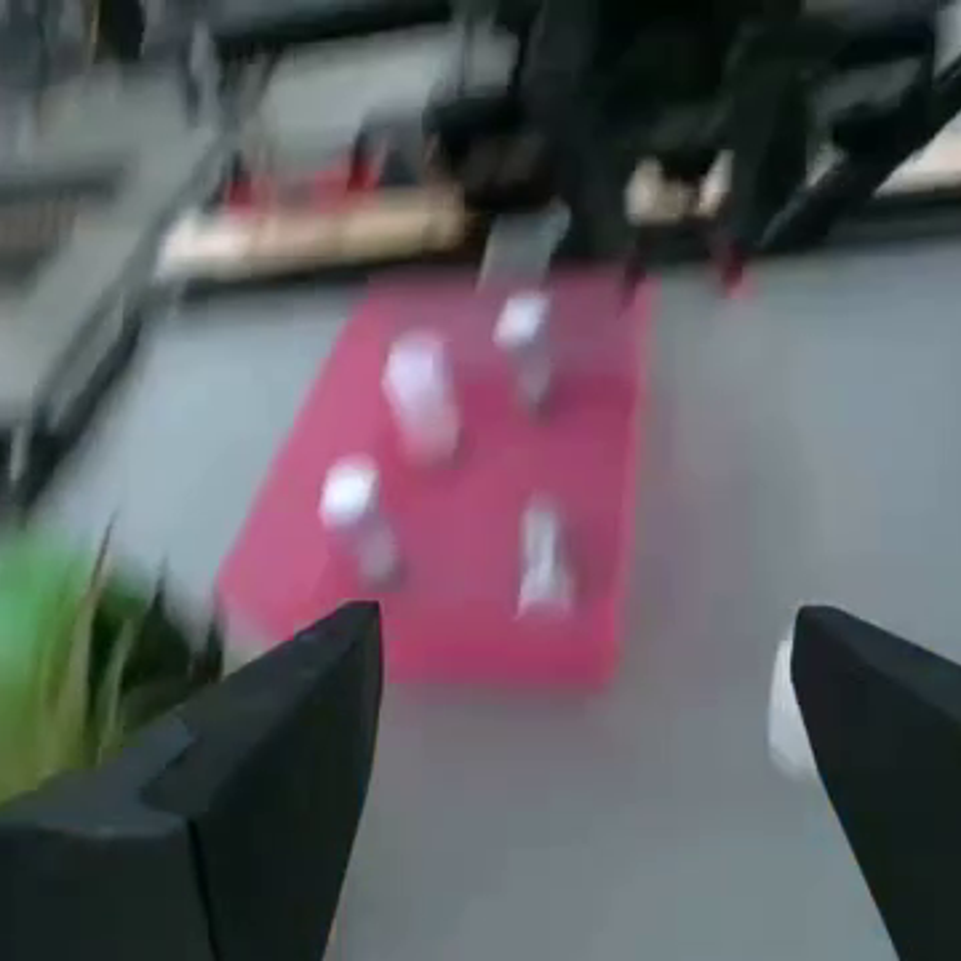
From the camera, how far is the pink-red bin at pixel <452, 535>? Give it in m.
I'd estimate 0.469m.
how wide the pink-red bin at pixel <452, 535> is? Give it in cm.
It measures about 19.1cm.
